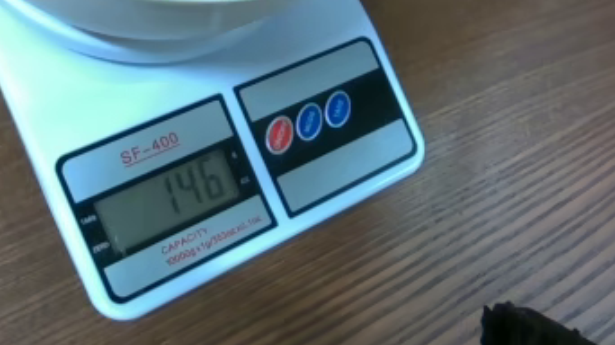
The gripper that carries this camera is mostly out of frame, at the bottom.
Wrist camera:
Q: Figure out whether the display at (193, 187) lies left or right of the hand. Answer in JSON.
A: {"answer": "left"}
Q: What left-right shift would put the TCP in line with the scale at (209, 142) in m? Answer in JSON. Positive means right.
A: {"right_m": -0.007}
